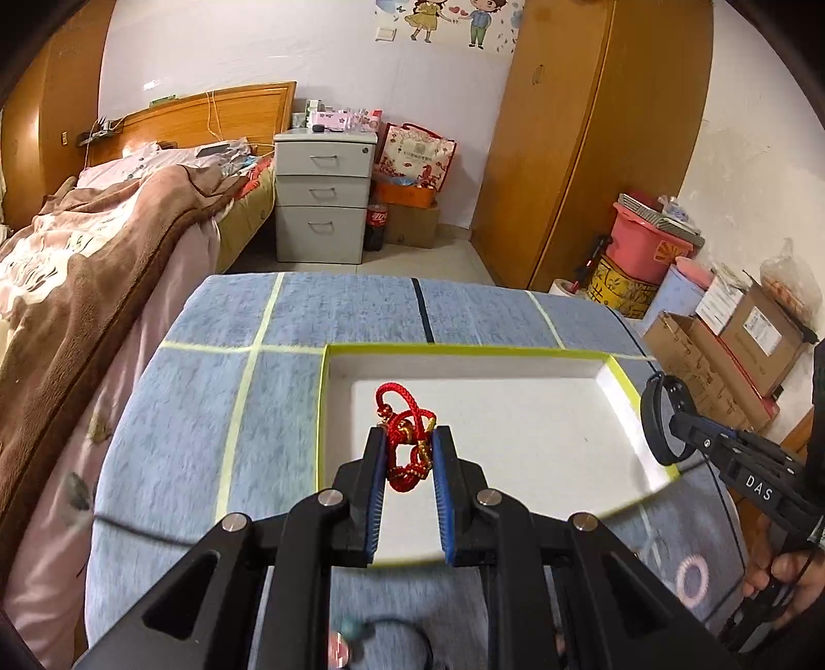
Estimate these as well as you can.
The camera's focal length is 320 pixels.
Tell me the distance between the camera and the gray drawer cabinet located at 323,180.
Approximately 1.054 m.
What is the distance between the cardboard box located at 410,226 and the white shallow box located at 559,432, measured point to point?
Approximately 1.440 m.
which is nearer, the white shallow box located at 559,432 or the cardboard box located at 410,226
The white shallow box.
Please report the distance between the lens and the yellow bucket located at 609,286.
Approximately 0.929 m.
